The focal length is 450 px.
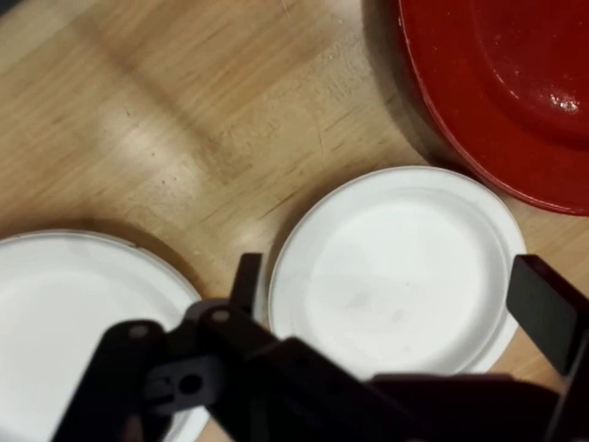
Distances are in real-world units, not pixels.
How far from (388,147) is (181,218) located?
117mm

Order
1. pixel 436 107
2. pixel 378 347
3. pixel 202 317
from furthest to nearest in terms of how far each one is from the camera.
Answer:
pixel 378 347 → pixel 436 107 → pixel 202 317

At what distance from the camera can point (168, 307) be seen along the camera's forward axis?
23.4 cm

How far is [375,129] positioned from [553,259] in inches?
5.61

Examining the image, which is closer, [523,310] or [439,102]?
[523,310]

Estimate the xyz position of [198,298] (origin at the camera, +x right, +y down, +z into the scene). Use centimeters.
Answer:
(-5.0, 4.0, 23.5)

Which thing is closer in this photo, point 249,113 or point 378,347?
point 249,113

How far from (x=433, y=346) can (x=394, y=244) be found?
2.96 inches

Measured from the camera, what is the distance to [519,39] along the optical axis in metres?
0.23

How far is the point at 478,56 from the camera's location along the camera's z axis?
22.6 cm

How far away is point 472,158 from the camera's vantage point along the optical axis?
0.741ft

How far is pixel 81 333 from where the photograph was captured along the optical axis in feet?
0.81

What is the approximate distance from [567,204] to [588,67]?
0.249 feet

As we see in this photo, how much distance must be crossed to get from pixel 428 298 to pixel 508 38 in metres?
0.15

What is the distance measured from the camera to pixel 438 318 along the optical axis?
27.4 centimetres

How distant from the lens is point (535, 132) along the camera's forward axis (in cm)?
23.8

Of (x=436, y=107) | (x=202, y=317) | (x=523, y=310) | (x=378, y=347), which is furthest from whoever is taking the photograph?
(x=378, y=347)

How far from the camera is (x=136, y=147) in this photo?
22.7 centimetres

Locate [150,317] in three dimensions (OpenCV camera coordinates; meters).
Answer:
(-0.077, 0.051, 0.243)

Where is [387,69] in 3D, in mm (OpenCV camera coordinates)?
(48, -79, 233)

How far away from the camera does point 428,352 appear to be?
28.0 centimetres

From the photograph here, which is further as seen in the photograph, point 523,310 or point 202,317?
point 523,310

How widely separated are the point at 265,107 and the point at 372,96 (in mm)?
56
